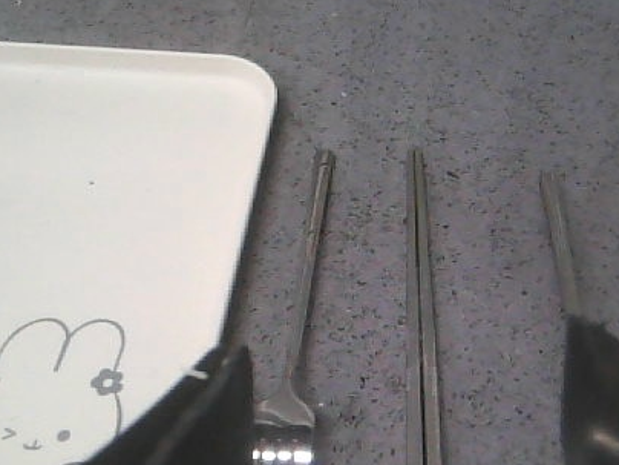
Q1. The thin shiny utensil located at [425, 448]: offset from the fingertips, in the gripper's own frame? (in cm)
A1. right: 1, down: 12 and forward: 13

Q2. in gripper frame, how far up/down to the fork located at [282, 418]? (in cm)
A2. down: 11

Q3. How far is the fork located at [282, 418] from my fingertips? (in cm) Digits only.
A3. 18

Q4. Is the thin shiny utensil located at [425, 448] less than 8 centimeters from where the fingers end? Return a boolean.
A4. False

